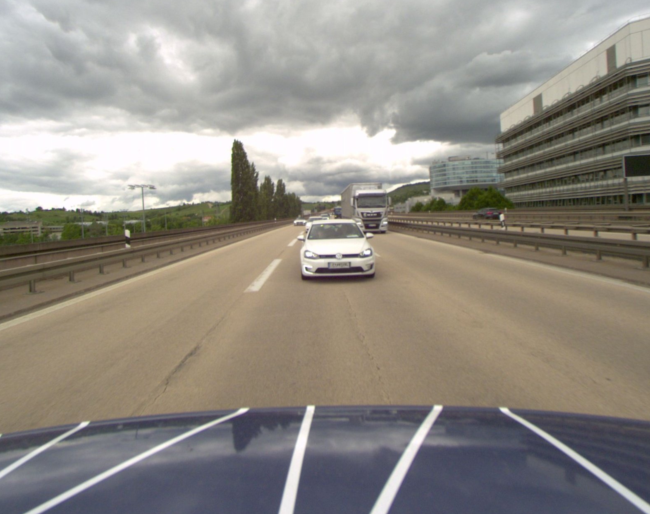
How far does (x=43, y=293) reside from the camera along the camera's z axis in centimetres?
870

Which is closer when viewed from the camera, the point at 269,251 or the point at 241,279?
the point at 241,279

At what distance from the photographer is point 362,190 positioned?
29374 millimetres

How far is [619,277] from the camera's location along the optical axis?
27.8 ft

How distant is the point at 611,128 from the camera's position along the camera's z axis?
60095 millimetres

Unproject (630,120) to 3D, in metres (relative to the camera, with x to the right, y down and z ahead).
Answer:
(45.10, -20.41, 55.68)

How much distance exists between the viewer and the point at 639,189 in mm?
54486

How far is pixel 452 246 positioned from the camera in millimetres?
17066

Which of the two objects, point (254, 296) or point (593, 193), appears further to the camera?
point (593, 193)

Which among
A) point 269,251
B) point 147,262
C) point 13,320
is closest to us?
point 13,320

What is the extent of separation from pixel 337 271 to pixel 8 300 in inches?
305

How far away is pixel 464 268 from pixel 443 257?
279 centimetres

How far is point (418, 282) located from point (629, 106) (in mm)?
64686

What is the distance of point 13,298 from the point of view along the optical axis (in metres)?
8.17

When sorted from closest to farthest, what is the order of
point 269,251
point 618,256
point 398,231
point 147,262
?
point 618,256, point 147,262, point 269,251, point 398,231

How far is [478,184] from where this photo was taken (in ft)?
253

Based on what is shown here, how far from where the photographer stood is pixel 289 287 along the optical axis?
9.01 metres

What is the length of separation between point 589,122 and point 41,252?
265 ft

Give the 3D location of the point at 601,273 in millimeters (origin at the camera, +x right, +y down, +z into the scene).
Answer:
(6332, 331, 9011)

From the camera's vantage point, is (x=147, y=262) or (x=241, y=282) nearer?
(x=241, y=282)

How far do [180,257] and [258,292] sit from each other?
28.3ft

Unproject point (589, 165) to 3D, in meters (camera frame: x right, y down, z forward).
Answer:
(46.34, -16.27, 66.66)

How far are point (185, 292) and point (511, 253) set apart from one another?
34.4ft
